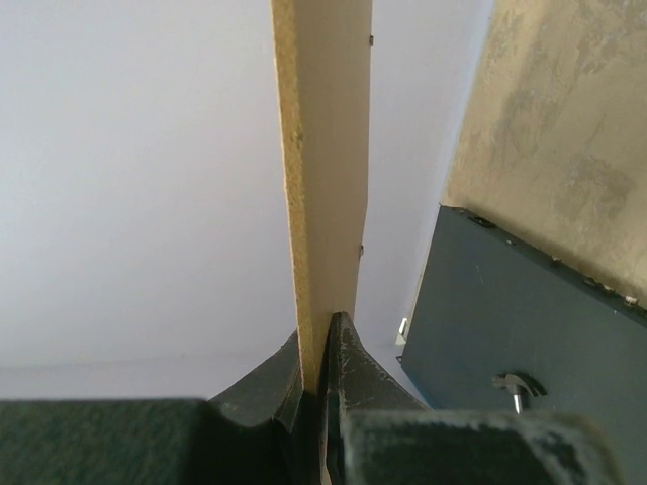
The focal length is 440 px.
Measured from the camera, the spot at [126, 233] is 62.5 centimeters away.
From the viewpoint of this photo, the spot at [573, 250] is 46.0 centimeters away.
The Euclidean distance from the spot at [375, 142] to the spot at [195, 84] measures 26.5 centimeters.
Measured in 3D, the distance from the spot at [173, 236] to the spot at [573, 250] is 52.5 centimeters.
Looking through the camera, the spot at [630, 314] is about 36.4 centimeters away.
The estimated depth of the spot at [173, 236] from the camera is 64.2 centimeters.
